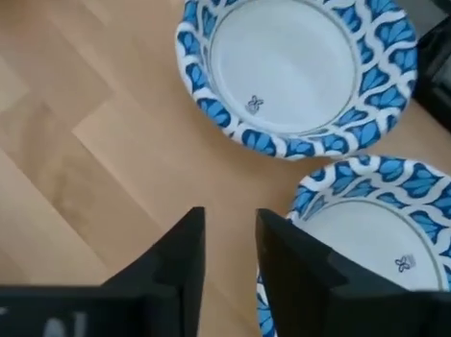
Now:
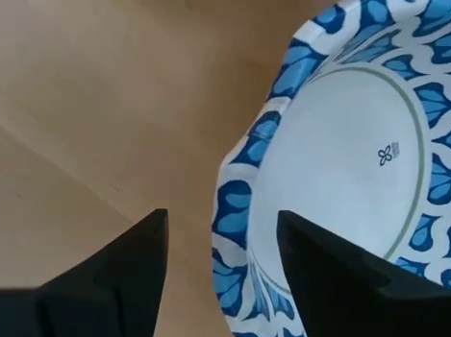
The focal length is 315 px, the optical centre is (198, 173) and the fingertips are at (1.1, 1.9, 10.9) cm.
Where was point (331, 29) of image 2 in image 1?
[318, 179]
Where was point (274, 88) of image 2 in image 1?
[290, 207]
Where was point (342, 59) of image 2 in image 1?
[340, 194]
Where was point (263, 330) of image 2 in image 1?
out of view
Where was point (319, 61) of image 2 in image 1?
[313, 195]
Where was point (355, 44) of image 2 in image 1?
[341, 186]
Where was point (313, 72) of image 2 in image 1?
[311, 200]
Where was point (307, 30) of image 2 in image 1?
[305, 180]
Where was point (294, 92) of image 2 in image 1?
[301, 209]
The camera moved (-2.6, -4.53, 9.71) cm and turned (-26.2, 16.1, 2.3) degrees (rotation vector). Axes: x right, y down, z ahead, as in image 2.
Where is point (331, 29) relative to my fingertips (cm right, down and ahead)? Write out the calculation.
Match in image 1: (318, 179)
Lens distortion: small
Corrected for the turn = (318, 179) rotated by (26.2, -16.1, -2.3) degrees = (227, 26)
Shift in x = 227 − 331 = -104 px
Pixels from centre = 227 − 198 = 29 px
Depth = (focal length × move right − pixels from centre × move ahead) ÷ shift = (315 × (-2.6) − 29 × 9.71) ÷ (-104) = (-819 − 281.59) ÷ (-104) = -1100.59 ÷ (-104) = 10.6 cm
Right of the camera = (x − centre x) × depth ÷ focal length = (331 − 198) × 10.6 ÷ 315 = 4.5 cm
Down from the camera = (y − centre y) × depth ÷ focal length = (29 − 173) × 10.6 ÷ 315 = -4.8 cm
Offset = (right, down, depth) − fingertips = (4.5, -4.8, 10.6) − (1.1, 1.9, 10.9) = (3.4, -6.7, -0.3) cm
Is that point where the fingertips would close? no
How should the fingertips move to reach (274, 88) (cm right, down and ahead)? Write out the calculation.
Match in image 1: (290, 207)
Lens distortion: small
Corrected for the turn = (290, 207) rotated by (26.2, -16.1, -2.3) degrees = (198, 57)
Shift in x = 198 − 274 = -76 px
Pixels from centre = 198 − 198 = 0 px
Depth = (focal length × move right − pixels from centre × move ahead) ÷ shift = (315 × (-2.6) − 0 × 9.71) ÷ (-76) = (-819 − 0) ÷ (-76) = -819 ÷ (-76) = 10.8 cm
Right of the camera = (x − centre x) × depth ÷ focal length = (274 − 198) × 10.8 ÷ 315 = 2.6 cm
Down from the camera = (y − centre y) × depth ÷ focal length = (88 − 173) × 10.8 ÷ 315 = -2.9 cm
Offset = (right, down, depth) − fingertips = (2.6, -2.9, 10.8) − (1.1, 1.9, 10.9) = (1.5, -4.8, -0.1) cm
Is that point where the fingertips would close? no
